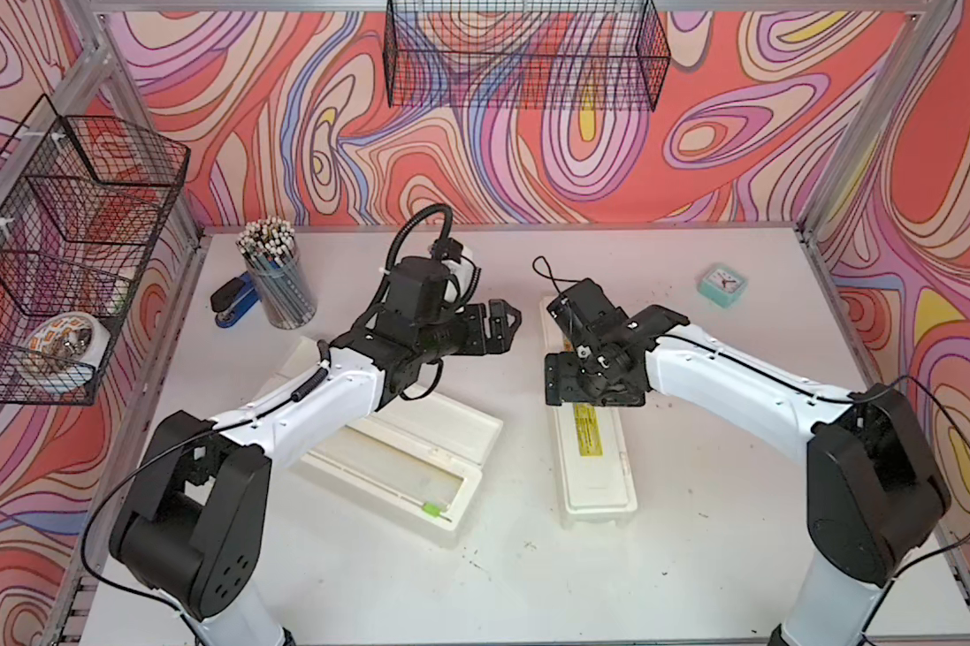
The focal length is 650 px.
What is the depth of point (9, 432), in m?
0.79
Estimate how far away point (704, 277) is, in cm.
112.4
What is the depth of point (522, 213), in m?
1.24
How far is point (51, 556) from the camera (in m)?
0.85
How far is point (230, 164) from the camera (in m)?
1.15
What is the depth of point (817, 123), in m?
1.10
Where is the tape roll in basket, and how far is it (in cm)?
(67, 337), 74.3 cm
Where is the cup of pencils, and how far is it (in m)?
(270, 246), 0.953 m
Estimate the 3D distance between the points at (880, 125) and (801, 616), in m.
0.81
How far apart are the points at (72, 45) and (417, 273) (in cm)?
64.2
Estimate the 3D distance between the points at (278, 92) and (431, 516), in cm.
70.1
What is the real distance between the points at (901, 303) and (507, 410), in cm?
63.6
